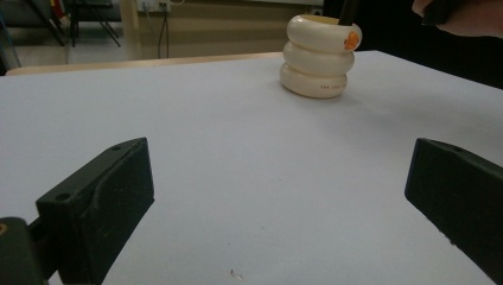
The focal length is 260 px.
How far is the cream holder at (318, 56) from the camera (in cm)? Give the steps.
Actual size: about 9.6 cm
Endpoints: (283, 51), (352, 62)
Size in pixels = sqrt((352 - 283)^2 + (62 - 51)^2) = 70 px
Depth = focal length * actual size / size in pixels = 260 * 9.6 / 70 = 35.7 cm
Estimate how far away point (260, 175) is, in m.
0.221
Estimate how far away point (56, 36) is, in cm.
268.4
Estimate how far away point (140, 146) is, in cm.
8.5
